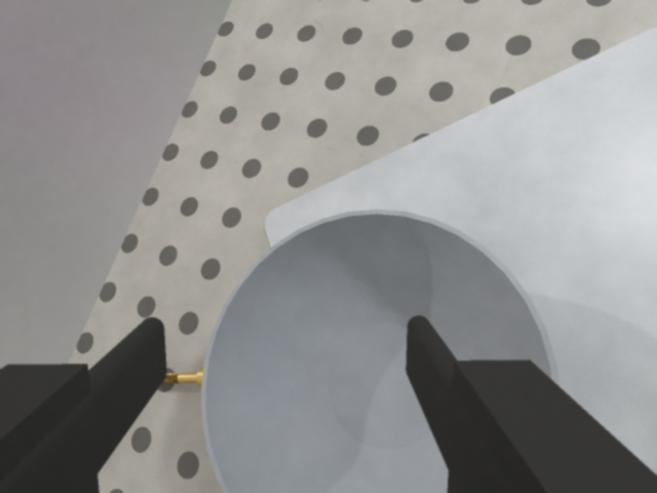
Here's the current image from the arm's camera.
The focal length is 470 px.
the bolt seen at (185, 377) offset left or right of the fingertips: left by 88 mm
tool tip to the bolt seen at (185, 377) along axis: 178 mm
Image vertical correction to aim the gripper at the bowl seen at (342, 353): down
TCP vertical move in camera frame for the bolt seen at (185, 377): down
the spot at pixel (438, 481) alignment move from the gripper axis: right by 80 mm; down by 117 mm
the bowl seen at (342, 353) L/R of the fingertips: right
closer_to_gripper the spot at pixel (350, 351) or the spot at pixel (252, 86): the spot at pixel (350, 351)
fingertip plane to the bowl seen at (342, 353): 152 mm
